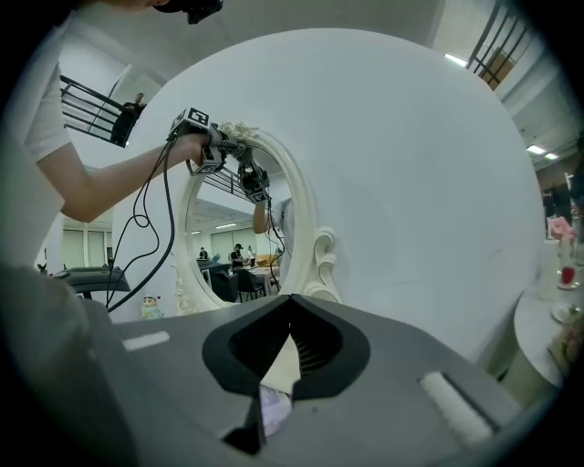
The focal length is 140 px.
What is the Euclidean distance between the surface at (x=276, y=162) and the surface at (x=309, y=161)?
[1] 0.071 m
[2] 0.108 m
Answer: [2]
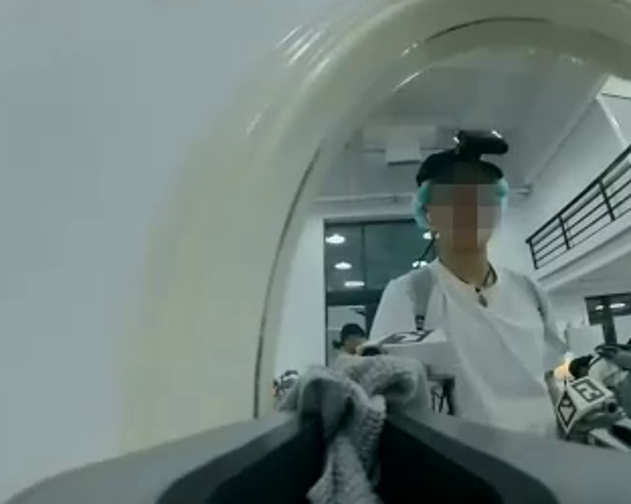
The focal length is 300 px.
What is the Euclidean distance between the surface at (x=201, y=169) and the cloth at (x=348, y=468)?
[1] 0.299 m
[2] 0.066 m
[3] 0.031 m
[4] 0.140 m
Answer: [4]
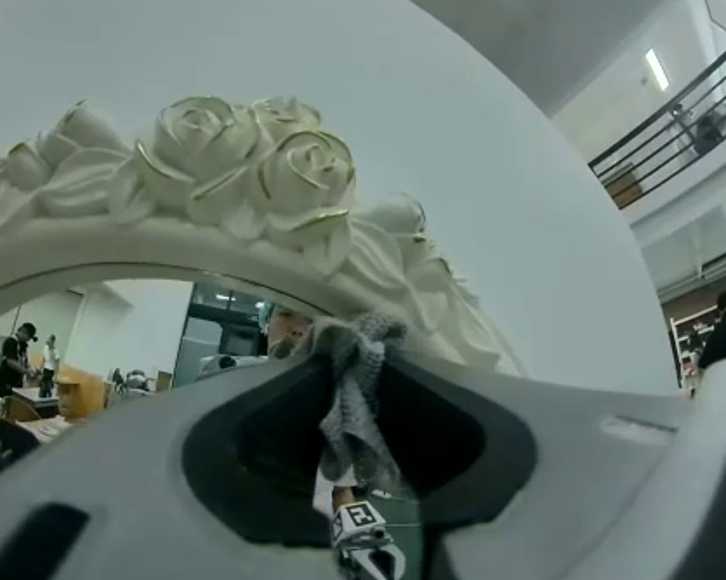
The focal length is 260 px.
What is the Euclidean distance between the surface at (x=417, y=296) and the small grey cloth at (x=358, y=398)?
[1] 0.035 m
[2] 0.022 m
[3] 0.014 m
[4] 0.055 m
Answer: [4]
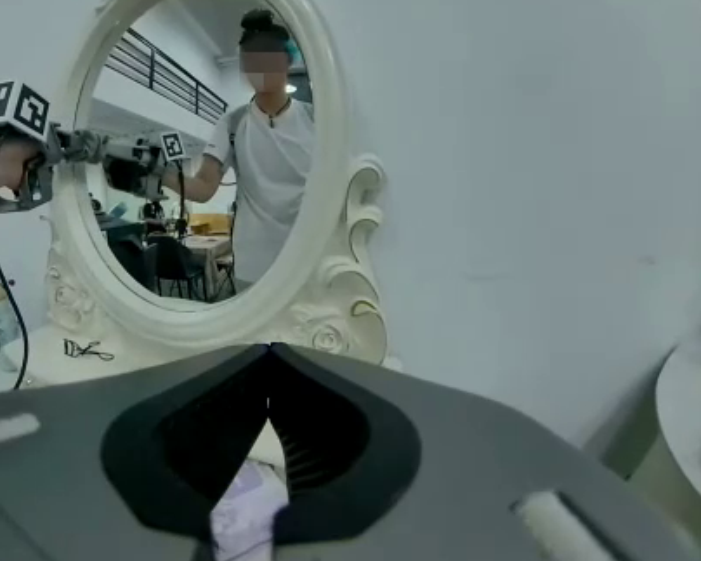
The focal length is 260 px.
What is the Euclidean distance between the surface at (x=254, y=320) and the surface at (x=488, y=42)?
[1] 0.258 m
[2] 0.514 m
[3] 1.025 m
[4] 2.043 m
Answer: [2]
